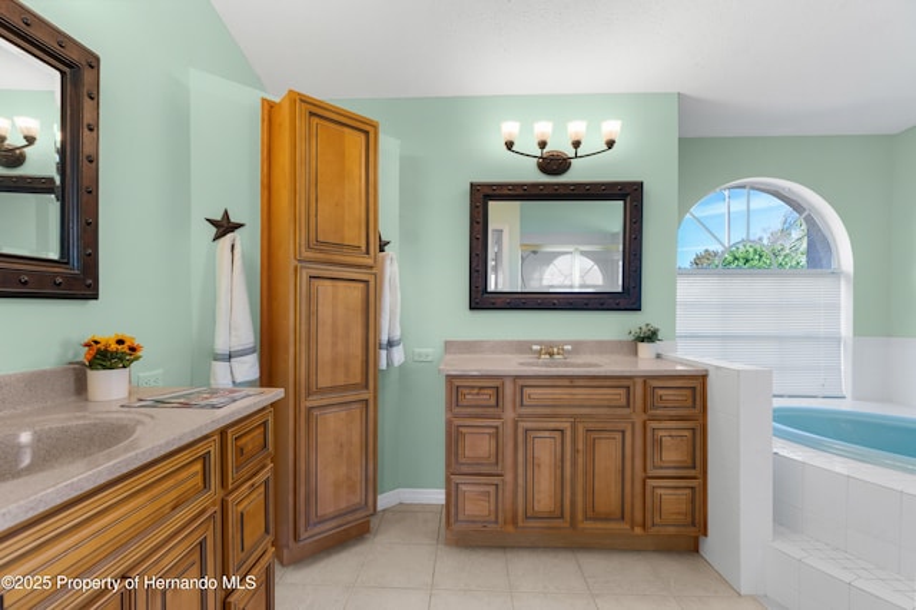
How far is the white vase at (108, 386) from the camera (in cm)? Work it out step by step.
Edge pixels: (86, 384), (130, 384)
Physical size ≈ 14.0 cm
Size in pixels = 130 - 86 = 44 px
Focal length ≈ 400 px
Depth = focal length * physical size / size in pixels = 400 * 14.0 / 44 = 127.3 cm
